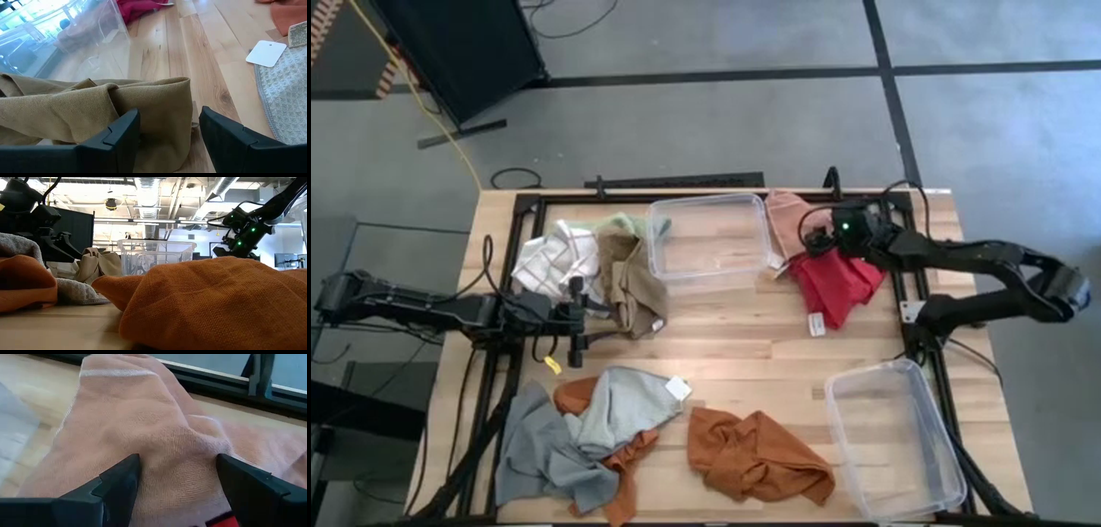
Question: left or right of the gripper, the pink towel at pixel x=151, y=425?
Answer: That's left.

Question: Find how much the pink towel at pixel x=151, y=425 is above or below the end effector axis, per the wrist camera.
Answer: Just 0.7 in up.

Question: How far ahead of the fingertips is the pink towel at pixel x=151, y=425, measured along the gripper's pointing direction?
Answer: About 0.6 in along the axis.

